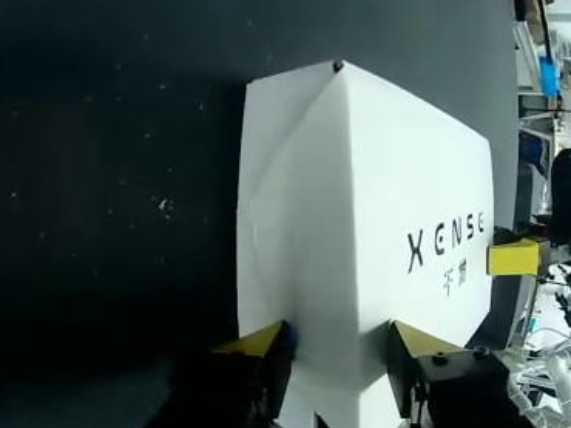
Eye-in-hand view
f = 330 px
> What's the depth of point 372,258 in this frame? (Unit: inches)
roughly 4.1 in
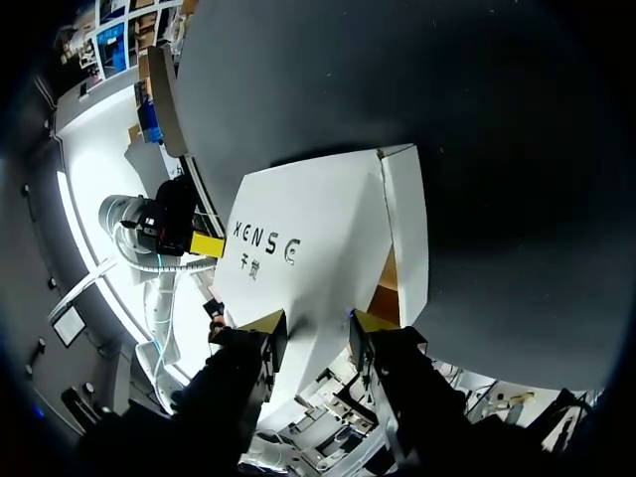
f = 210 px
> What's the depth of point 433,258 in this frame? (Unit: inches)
roughly 5.8 in
